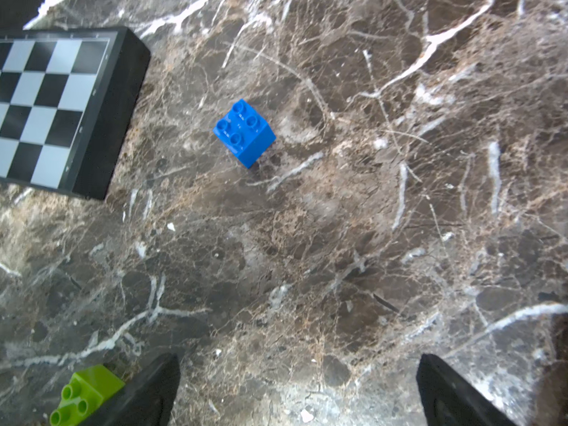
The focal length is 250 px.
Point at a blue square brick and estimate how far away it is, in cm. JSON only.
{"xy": [243, 130], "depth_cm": 17.7}
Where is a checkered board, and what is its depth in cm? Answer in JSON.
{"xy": [35, 83], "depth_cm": 22.6}
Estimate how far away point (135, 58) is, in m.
0.224
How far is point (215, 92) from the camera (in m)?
0.213
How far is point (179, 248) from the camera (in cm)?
19.3
